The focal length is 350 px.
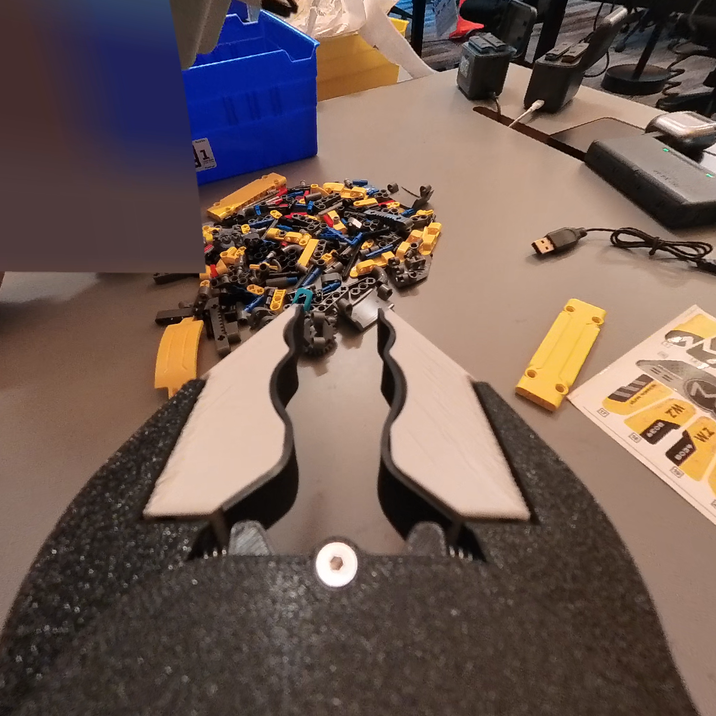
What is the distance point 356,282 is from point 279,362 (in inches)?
6.94

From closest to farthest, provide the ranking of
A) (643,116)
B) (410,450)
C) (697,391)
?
(410,450), (697,391), (643,116)

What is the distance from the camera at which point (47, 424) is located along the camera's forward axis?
0.672 ft

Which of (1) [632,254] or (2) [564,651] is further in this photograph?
(1) [632,254]

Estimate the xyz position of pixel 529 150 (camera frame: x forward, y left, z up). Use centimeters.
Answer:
(38.7, -19.1, 23.4)

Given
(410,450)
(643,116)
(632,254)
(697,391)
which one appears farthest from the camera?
(643,116)

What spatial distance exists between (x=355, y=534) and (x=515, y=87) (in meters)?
0.628

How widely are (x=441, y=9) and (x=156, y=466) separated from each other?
3821 mm

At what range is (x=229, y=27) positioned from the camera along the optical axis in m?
0.418

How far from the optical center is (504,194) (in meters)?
0.334

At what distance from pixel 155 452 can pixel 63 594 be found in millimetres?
26

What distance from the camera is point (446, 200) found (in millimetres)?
333

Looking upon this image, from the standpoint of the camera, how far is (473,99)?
477 millimetres

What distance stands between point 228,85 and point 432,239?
0.238 metres

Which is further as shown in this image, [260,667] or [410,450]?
[410,450]

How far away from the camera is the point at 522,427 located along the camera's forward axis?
83 mm

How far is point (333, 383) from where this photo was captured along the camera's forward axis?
0.710 feet

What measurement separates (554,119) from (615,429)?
0.424 metres

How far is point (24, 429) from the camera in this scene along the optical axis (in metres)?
0.203

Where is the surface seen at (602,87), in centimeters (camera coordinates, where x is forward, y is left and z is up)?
(243.9, -171.9, 191.9)

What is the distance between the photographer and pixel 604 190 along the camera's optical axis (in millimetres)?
331

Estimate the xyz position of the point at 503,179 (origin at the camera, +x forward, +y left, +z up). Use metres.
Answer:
(0.352, -0.147, 0.183)

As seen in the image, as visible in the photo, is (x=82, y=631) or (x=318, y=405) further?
(x=318, y=405)
